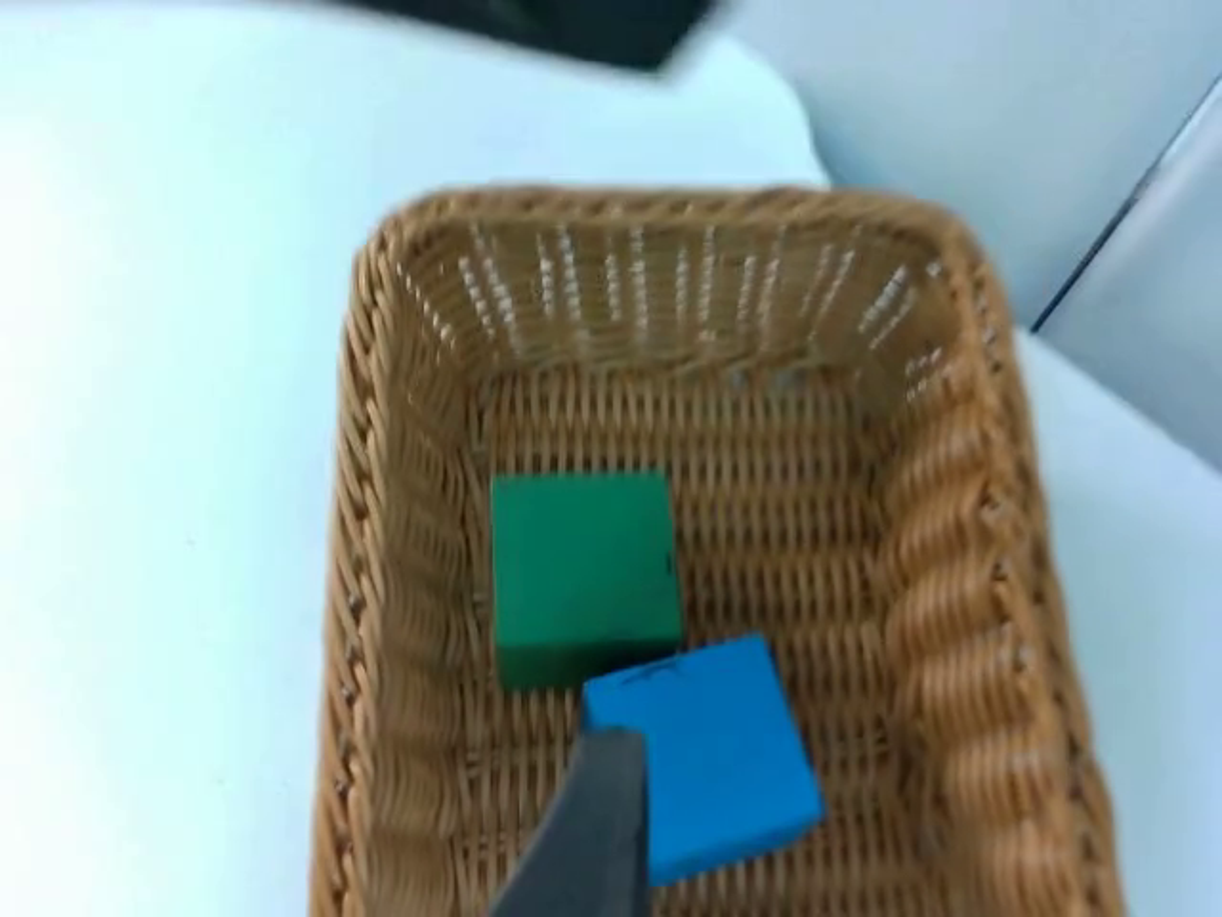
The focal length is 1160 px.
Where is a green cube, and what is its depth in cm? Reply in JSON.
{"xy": [585, 574], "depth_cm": 31.3}
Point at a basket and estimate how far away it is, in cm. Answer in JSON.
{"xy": [411, 574], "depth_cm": 33.1}
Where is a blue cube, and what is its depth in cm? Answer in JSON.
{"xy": [716, 755], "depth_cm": 29.6}
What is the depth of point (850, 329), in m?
0.385
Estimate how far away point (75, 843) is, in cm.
34.0
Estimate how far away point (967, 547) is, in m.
0.341
